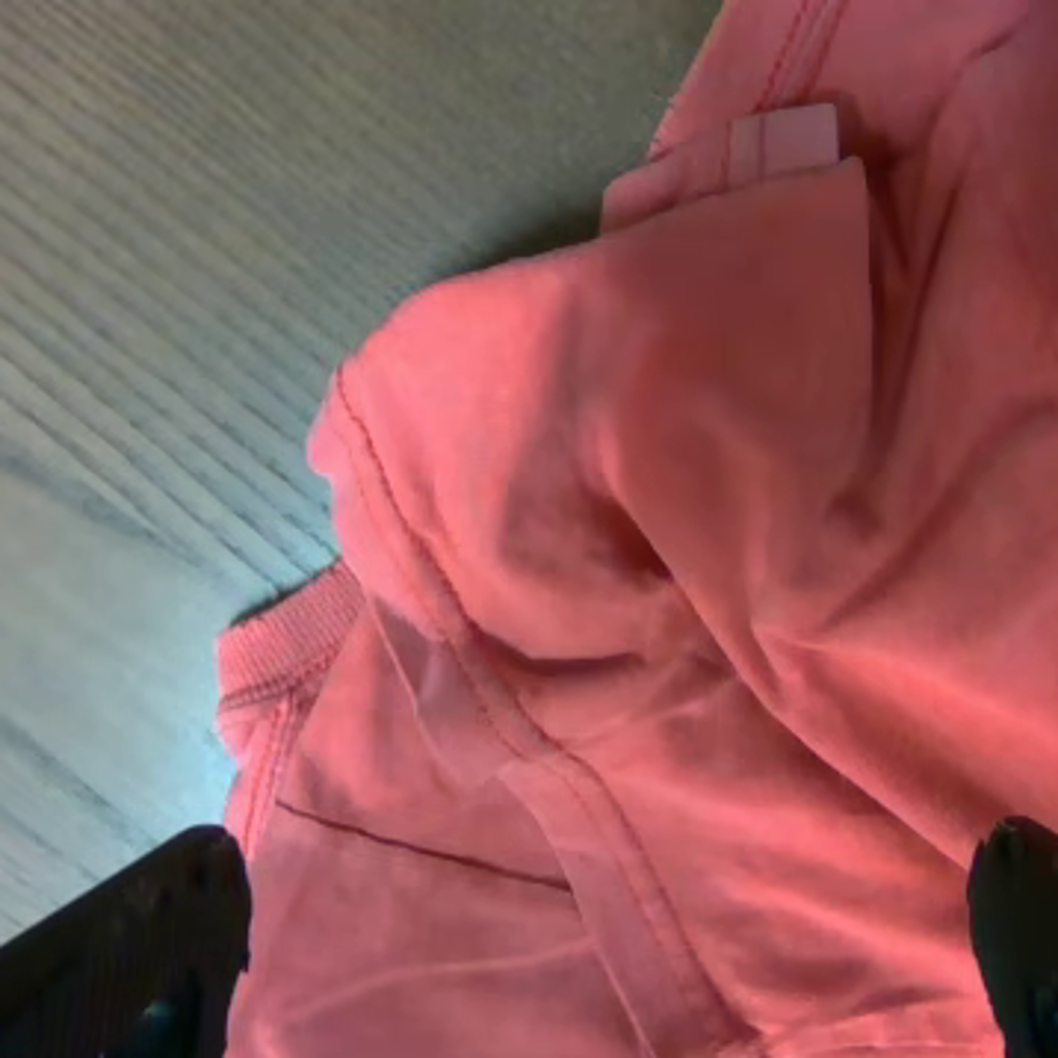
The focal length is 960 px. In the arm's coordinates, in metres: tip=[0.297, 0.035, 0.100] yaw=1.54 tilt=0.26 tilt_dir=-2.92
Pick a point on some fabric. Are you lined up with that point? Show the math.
Fabric: at (843, 506)
Spot straight below the gripper: (637, 628)
Offset right in the image ≈ 0.035 m
Offset up in the image ≈ 0.023 m
Image right, in the arm's axes = (cos(yaw), sin(yaw)) = (cos(1.54), sin(1.54)) = (0.031, 1.000)
Image up, in the arm's axes = (-sin(yaw), cos(yaw)) = (-1.000, 0.031)
Move = offset right × image right + offset up × image up = 0.035 × (0.031, 1.000) + 0.023 × (-1.000, 0.031) = (-0.022, 0.036) m
New position = tip + move = (0.297, 0.035) + (-0.022, 0.036) = (0.275, 0.071) m
Distance to move = √((-0.022)² + 0.036²) = 0.042 m
Lined up (within 0.02 m)? 0.042 ≥ 0.02, so no
